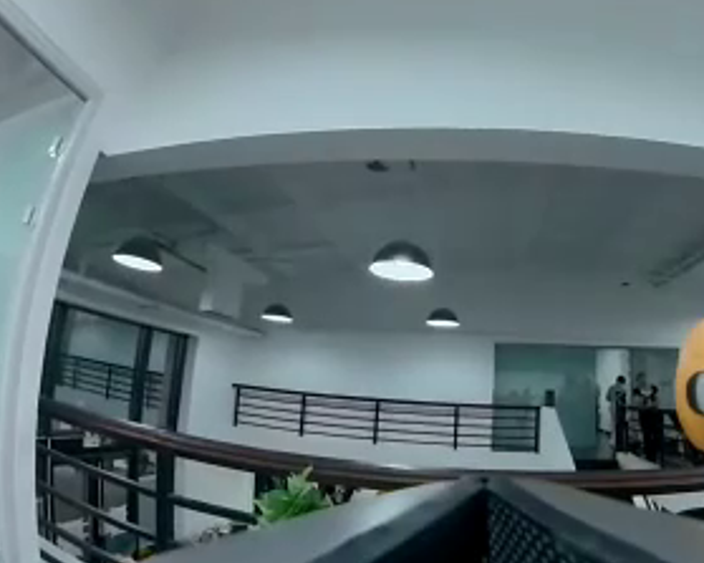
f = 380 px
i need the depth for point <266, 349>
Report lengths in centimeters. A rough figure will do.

Close to 799 cm.

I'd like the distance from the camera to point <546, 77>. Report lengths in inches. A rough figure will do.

Point <546, 77> sits about 49 in away.

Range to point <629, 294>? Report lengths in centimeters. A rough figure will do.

That's 579 cm.

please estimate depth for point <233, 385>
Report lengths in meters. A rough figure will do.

Maybe 8.20 m.

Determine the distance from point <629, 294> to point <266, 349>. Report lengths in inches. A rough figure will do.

Roughly 287 in in a straight line.

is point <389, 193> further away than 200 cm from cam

yes

